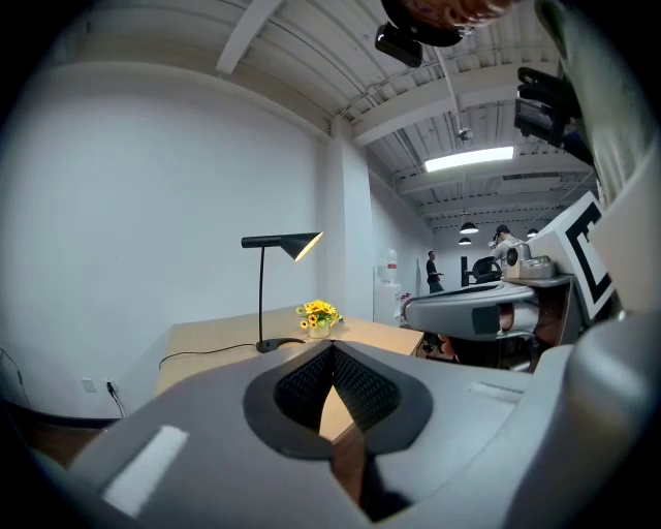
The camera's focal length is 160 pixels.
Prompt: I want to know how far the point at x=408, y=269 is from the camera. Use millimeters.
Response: About 3166 mm.

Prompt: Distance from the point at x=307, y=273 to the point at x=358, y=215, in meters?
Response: About 0.76 m.

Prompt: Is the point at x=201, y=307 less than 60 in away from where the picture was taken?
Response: Yep.

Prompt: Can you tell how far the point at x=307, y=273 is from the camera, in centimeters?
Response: About 133 cm.

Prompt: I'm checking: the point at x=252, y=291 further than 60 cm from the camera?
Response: Yep.

